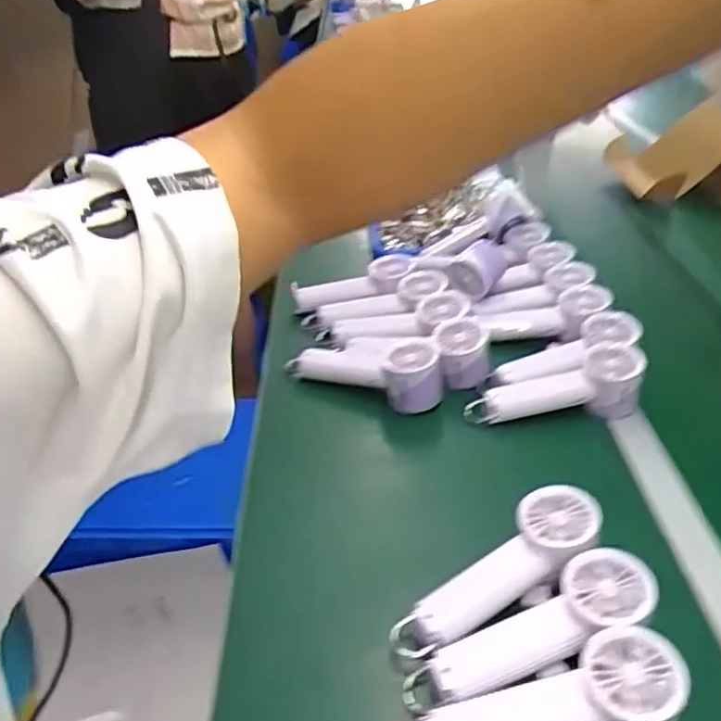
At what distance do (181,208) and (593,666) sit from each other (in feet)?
1.29

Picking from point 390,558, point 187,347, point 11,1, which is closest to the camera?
point 187,347

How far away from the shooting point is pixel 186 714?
4.109 ft

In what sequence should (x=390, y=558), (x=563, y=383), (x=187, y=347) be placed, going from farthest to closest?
(x=563, y=383)
(x=390, y=558)
(x=187, y=347)

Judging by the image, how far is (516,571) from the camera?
0.51m

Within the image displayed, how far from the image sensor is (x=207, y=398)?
298 millimetres

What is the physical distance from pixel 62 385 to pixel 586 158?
4.706ft

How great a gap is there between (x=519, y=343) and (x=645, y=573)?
38.0 centimetres

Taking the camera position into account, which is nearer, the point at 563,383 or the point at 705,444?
the point at 563,383

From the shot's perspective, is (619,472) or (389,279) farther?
(389,279)

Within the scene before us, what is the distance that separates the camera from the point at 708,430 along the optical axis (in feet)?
2.89

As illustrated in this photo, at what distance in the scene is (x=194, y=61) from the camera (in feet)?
3.49

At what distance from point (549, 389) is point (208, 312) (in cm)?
50.8

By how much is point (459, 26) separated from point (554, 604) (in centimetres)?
40.8

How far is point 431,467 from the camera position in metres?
0.68

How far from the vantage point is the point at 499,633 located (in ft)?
1.56

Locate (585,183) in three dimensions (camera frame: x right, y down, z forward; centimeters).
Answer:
(53.5, -42.2, 152.4)

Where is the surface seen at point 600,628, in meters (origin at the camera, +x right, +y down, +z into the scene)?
(0.169, 0.189, 0.445)

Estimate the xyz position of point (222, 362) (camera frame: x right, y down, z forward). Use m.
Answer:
(-0.063, 0.001, 0.294)

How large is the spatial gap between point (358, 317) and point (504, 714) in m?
0.52

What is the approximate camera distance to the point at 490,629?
48.0 centimetres

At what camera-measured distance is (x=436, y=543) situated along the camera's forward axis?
60.7cm
